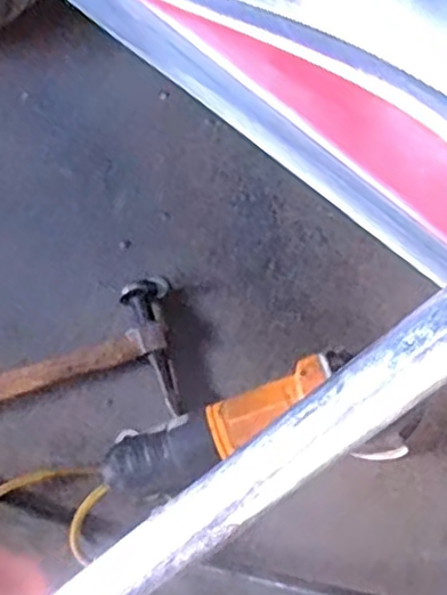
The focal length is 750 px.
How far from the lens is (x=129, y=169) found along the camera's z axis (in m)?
0.848

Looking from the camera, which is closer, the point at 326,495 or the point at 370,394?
the point at 370,394

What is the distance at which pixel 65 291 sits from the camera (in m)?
0.783

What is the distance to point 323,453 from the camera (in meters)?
0.158

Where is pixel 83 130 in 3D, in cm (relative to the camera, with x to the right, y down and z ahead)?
(-15.2, -18.1, 87.0)

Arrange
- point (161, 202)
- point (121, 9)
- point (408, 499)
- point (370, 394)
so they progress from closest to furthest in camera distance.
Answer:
point (370, 394), point (121, 9), point (408, 499), point (161, 202)

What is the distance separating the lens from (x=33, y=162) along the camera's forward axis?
2.770ft

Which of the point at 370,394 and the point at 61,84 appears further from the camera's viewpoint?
the point at 61,84

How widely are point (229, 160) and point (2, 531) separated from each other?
441 millimetres

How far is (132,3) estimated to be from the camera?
368 millimetres

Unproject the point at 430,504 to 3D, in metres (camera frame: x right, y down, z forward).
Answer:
(0.191, 0.191, 0.658)

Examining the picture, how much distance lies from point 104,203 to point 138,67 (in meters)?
0.172

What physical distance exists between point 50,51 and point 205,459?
0.523 m

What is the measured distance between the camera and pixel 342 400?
0.155 meters

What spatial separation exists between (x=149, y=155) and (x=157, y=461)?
36.8 cm

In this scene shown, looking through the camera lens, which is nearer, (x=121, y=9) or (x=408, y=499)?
(x=121, y=9)

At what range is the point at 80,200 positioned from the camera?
825 mm

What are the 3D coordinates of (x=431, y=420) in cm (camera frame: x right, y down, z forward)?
(19.6, 11.6, 68.1)

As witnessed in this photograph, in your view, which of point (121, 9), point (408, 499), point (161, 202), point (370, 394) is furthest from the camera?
point (161, 202)

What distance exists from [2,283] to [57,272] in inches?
2.14

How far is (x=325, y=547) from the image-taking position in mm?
656

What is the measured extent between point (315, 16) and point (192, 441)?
428mm

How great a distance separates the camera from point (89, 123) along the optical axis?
87.4 cm
